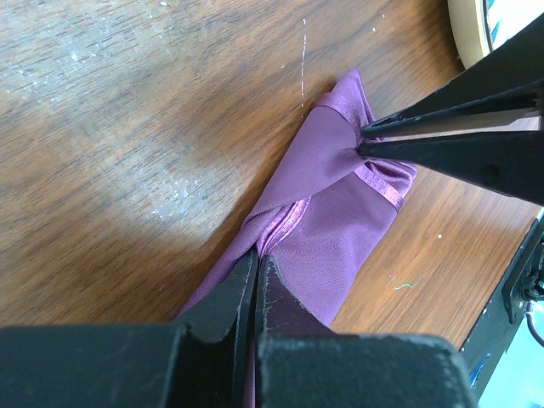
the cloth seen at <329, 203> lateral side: right
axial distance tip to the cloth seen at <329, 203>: 3 cm
